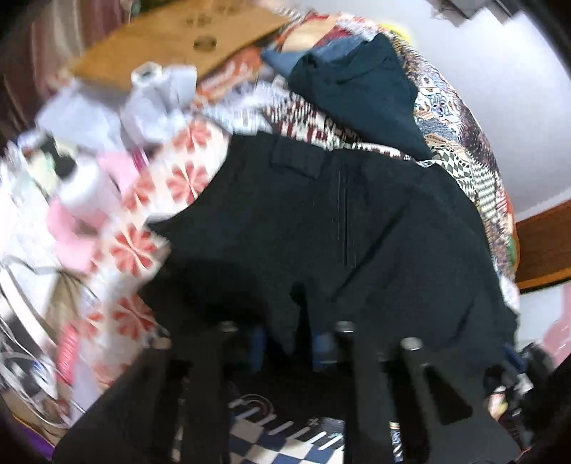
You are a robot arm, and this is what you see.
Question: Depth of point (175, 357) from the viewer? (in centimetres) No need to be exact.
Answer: About 6 centimetres from the camera.

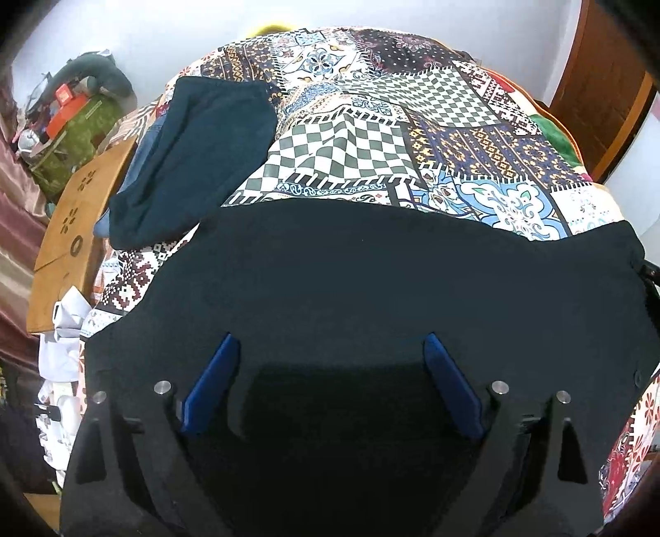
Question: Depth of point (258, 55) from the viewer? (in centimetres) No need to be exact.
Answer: About 42 centimetres from the camera.

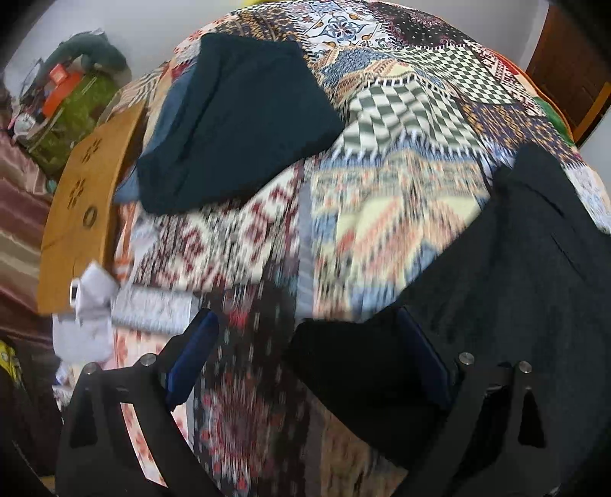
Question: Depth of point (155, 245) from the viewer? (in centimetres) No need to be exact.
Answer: About 23 centimetres from the camera.

